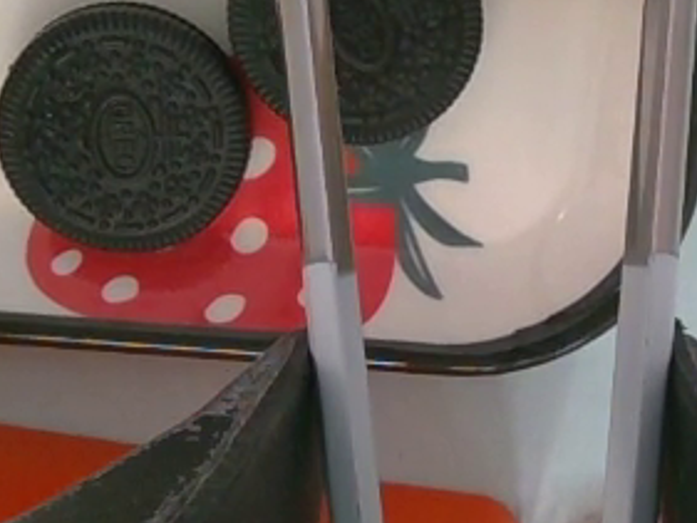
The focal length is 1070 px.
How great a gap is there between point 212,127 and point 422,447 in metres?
0.087

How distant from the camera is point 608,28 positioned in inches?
8.07

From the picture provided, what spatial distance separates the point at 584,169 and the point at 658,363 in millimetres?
94

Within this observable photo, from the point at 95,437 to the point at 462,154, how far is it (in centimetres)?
10.0

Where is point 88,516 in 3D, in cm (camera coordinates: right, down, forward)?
(-2.0, 2.0, 8.9)

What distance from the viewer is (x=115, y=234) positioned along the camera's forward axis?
0.690 feet

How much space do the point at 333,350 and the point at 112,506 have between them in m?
0.044

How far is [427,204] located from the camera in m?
0.217

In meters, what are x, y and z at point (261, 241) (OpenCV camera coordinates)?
(-0.016, -0.004, 0.217)

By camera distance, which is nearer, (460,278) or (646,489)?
(646,489)

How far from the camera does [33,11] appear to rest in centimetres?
20.7

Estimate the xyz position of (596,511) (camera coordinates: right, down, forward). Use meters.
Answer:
(0.058, 0.058, 0.245)

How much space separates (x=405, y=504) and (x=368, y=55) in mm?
99

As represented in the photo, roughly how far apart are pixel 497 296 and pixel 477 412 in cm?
3.0

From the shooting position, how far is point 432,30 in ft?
0.639

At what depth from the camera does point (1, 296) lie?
22.5cm

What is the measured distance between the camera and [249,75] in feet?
0.660

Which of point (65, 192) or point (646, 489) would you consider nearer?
point (646, 489)

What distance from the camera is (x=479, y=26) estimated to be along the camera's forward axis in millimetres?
195

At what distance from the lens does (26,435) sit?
23.6cm
